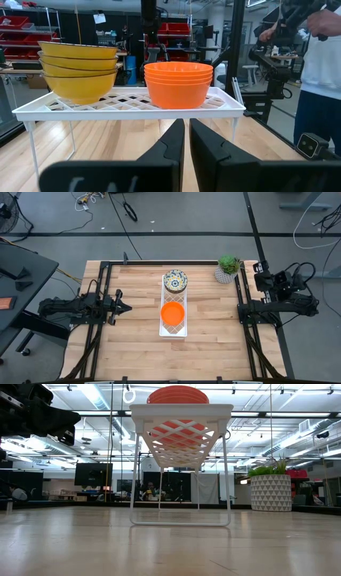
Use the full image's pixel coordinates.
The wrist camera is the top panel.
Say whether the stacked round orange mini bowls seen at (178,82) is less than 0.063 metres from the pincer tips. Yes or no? no
